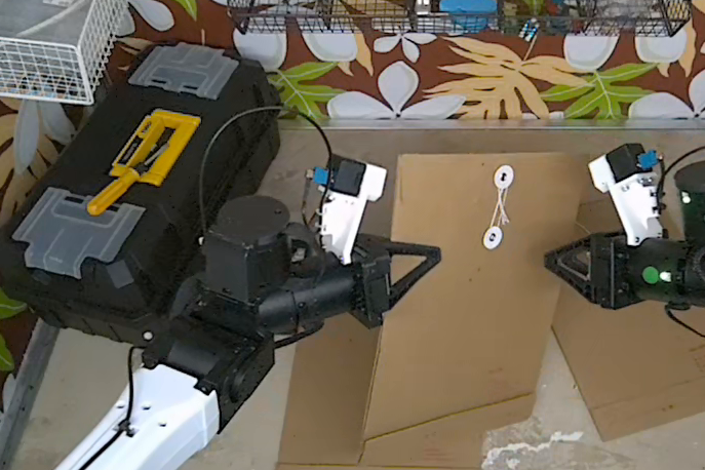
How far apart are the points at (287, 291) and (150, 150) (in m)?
0.43
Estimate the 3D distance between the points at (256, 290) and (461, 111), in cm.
72.1
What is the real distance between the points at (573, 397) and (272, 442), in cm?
37.2
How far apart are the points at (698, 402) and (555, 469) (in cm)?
20.3
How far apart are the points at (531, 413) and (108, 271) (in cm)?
52.0
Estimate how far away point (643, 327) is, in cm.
101.1
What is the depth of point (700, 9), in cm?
110.2
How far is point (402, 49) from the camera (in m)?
1.16
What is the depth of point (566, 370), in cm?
96.1
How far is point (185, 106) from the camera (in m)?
1.02
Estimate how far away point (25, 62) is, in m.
0.79
